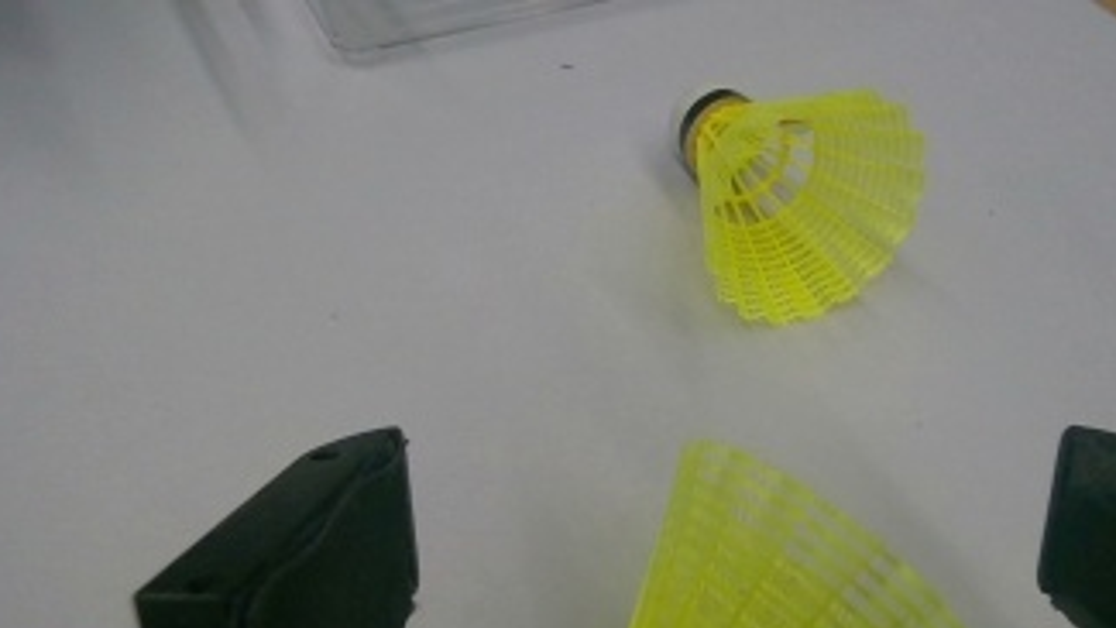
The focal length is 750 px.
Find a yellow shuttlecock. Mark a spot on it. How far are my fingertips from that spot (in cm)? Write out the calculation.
Where the fingertips would meet: at (720, 455), depth: about 11.2 cm
Yellow shuttlecock: at (788, 262), depth: about 22.5 cm
Ahead = object depth - fingertip depth = 22.5 - 11.2 = 11.3 cm
Right of the fingertips: about 2.9 cm
Down from the fingertips: about -5.1 cm
Distance = sqrt(ahead^2 + right^2 + down^2) = sqrt(11.3^2 + 2.9^2 + (-5.1)^2) = 12.7 cm
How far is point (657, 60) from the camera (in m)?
0.276
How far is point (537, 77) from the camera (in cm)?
26.2
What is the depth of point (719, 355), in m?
0.207
